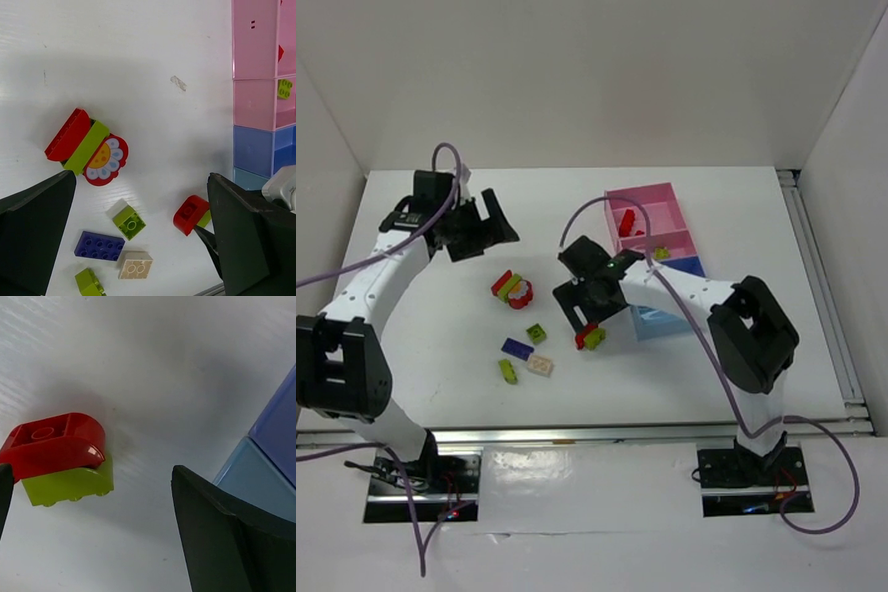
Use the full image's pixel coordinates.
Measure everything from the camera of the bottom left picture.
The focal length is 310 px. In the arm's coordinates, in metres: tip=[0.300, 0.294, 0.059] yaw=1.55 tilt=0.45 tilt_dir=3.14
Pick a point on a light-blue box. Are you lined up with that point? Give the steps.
Light-blue box: at (251, 481)
Going straight down, the gripper lands at: (92, 457)
Offset right in the picture: about 0.088 m
Offset up in the picture: about -0.017 m
Picture right, in the arm's axes = (cos(yaw), sin(yaw)) = (cos(1.55), sin(1.55)) = (0.021, 1.000)
Picture up, in the arm's axes = (-sin(yaw), cos(yaw)) = (-1.000, 0.021)
Move = offset right * picture right + offset up * picture up = 0.088 * (0.021, 1.000) + (-0.017) * (-1.000, 0.021) = (0.019, 0.088) m
Goal = tip + move = (0.300, 0.294) + (0.019, 0.088) = (0.319, 0.382) m
Distance to move = sqrt(0.019^2 + 0.088^2) = 0.090 m
Lined up (within 0.02 m)? 0.090 >= 0.02, so no
